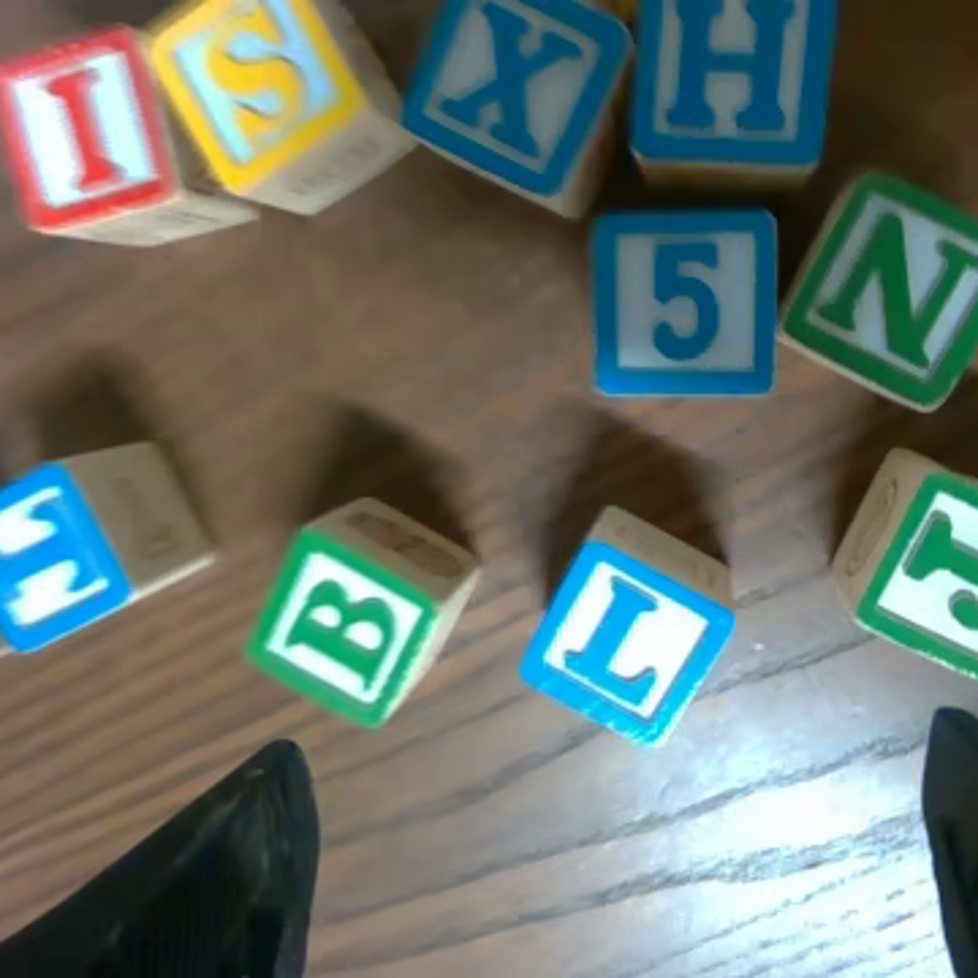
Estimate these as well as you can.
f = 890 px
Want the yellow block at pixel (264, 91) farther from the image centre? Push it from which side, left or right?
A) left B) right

B

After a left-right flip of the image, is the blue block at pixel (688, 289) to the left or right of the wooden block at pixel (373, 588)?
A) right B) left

B

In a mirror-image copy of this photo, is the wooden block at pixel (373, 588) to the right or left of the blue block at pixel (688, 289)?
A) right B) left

A

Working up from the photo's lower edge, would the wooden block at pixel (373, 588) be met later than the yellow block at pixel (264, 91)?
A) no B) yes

A

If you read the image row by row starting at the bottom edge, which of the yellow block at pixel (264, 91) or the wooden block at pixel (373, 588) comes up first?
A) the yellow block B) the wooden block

B

